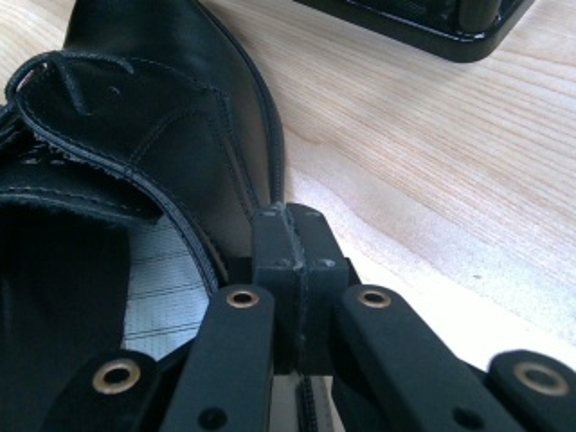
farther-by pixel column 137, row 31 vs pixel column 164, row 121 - 0.058 meters
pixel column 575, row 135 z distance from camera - 0.163 meters
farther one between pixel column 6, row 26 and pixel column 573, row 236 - pixel column 6, row 26
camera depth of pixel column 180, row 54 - 0.160 meters
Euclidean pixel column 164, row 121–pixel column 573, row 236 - 0.148 meters
